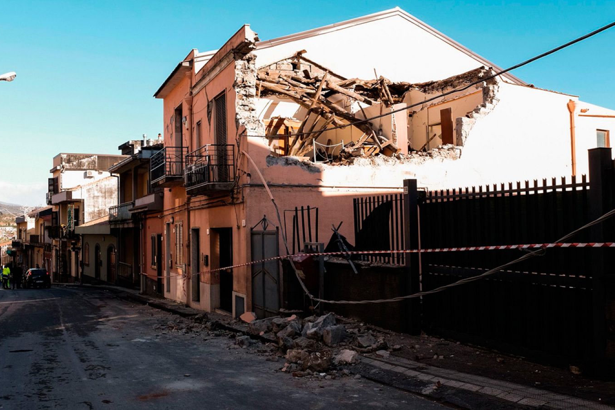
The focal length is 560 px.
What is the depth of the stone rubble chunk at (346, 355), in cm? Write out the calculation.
Opposite edges: (333, 357), (357, 356)
Actual size ≈ 35.1 cm
Size in pixels = sqrt((357 - 333)^2 + (357 - 356)^2) = 24 px
Depth = focal length * actual size / size in pixels = 560 * 35.1 / 24 = 819.0 cm
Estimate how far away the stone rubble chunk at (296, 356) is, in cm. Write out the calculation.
Opposite edges: (285, 355), (308, 355)
Actual size ≈ 35.9 cm
Size in pixels = 308 - 285 = 23 px
Depth = focal length * actual size / size in pixels = 560 * 35.9 / 23 = 874.1 cm
